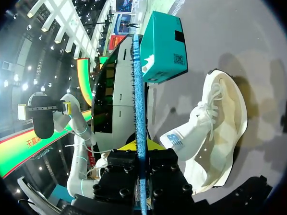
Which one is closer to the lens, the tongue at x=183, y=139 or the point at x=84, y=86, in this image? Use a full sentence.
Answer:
Depth-wise, of the tongue at x=183, y=139 and the point at x=84, y=86, the nearer is the tongue at x=183, y=139.
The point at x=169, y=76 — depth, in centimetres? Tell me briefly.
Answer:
The depth of the point at x=169, y=76 is 48.1 cm.
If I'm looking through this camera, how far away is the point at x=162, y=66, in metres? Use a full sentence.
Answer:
Seen from the camera, the point at x=162, y=66 lies at a depth of 0.347 m.
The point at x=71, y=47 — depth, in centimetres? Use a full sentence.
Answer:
The z-distance from the camera to the point at x=71, y=47 is 453.4 cm.
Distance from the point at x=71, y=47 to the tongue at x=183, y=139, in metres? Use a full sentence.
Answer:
The 3D distance between the tongue at x=183, y=139 and the point at x=71, y=47 comes to 7.561 m.
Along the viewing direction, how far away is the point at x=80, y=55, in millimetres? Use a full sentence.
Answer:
The point at x=80, y=55 lies at roughly 5666 mm from the camera.
